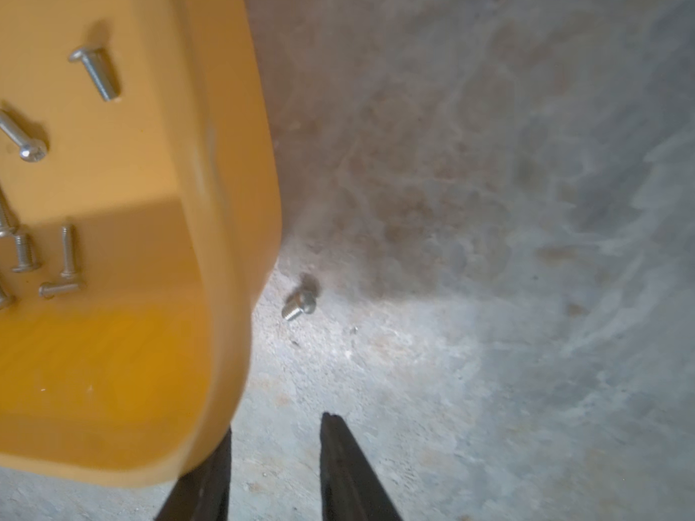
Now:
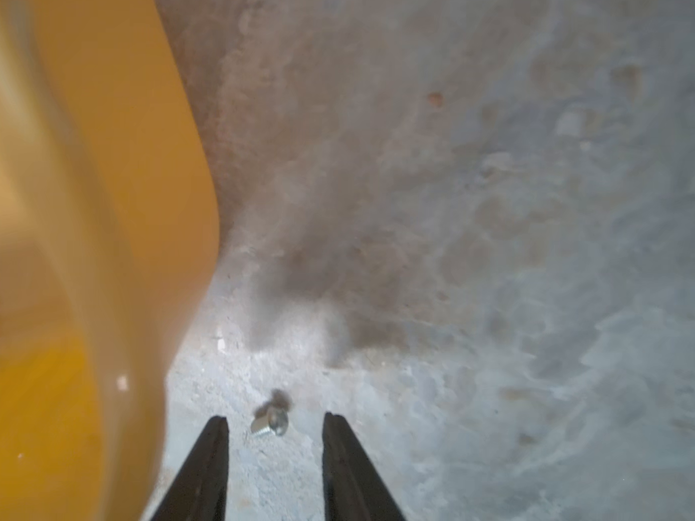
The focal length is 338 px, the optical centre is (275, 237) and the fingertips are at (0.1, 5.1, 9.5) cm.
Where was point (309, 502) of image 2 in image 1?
[344, 397]
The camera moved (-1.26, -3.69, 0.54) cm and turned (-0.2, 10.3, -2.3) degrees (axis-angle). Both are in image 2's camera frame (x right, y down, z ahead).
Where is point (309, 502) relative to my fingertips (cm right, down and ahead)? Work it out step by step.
Same point in image 1: (344, 397)
Lens distortion: small
With the camera's turn undone = (344, 397) rotated by (0.2, -10.3, 2.3) degrees = (276, 394)
Disparity in y = 394 - 502 = -108 px
Pixels from centre = 394 - 237 = 157 px
Depth = (focal length * move down - pixels from centre * move ahead) / disparity = (338 * (-3.69) - 157 * 0.54) / (-108) = (-1247.22 - 84.78) / (-108) = -1332 / (-108) = 12.3 cm
Right of the camera: about 1.2 cm
Down from the camera: about 9.0 cm
Offset = (right, down, depth) - fingertips = (1.2, 9.0, 12.3) - (0.1, 5.1, 9.5) = (1.1, 3.9, 2.8) cm
Is that point where the fingertips would close? no
